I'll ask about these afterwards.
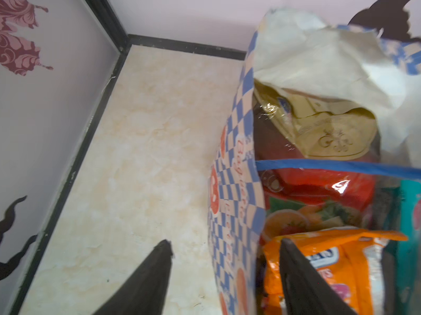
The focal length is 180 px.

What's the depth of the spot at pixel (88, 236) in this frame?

approx. 13.5 inches

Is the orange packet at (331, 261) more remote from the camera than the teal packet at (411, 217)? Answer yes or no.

no

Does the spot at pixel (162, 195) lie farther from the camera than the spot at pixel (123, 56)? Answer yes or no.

no

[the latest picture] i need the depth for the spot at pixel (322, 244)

approx. 4.9 inches

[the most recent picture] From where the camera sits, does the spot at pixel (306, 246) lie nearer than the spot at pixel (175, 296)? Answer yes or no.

yes

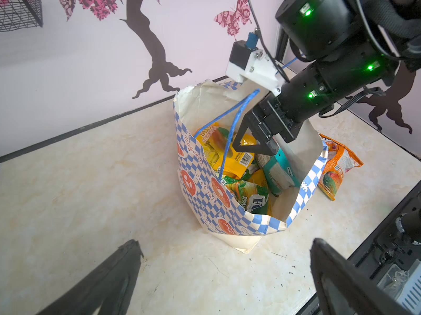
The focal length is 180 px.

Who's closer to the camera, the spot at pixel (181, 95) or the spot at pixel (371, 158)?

the spot at pixel (181, 95)

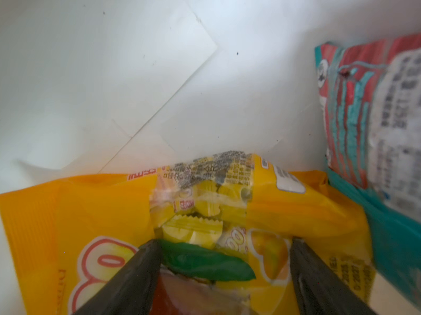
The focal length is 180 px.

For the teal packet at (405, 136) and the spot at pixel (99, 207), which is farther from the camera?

the spot at pixel (99, 207)

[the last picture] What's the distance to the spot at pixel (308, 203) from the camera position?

approx. 3.1 inches

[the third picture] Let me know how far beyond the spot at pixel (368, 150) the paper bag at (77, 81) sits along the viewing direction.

approx. 1.4 inches

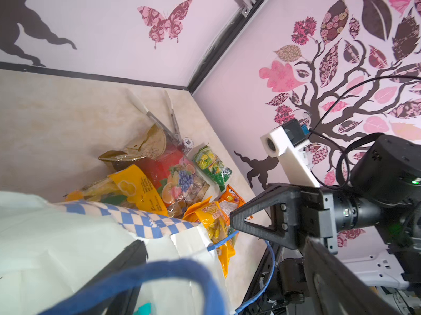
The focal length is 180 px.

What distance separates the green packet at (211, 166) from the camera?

approx. 23.6 inches

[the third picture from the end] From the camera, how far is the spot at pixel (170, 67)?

approx. 26.6 inches

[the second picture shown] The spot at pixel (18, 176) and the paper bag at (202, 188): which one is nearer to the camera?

the paper bag at (202, 188)

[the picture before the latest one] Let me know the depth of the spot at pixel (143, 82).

approx. 3.9 inches

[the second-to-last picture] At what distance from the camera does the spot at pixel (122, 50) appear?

approx. 3.7 inches

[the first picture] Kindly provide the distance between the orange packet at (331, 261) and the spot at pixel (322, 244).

approx. 0.5 inches

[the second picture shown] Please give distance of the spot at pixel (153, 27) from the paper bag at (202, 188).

approx. 21.2 inches

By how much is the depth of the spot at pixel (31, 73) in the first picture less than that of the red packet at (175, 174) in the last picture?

5.4 inches

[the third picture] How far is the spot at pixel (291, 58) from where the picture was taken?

approx. 3.5 inches

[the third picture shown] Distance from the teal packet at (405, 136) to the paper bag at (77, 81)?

approx. 5.8 inches

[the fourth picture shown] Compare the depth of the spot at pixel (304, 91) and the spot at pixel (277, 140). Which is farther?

the spot at pixel (304, 91)

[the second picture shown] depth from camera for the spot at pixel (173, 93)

approx. 29.4 inches

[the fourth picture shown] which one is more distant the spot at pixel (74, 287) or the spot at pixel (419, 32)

the spot at pixel (419, 32)

